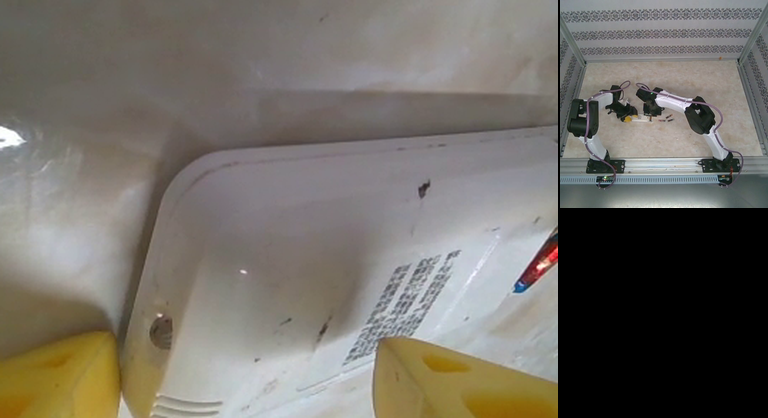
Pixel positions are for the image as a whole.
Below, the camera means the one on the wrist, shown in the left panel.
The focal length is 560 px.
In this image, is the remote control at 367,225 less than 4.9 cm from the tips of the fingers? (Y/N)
Y
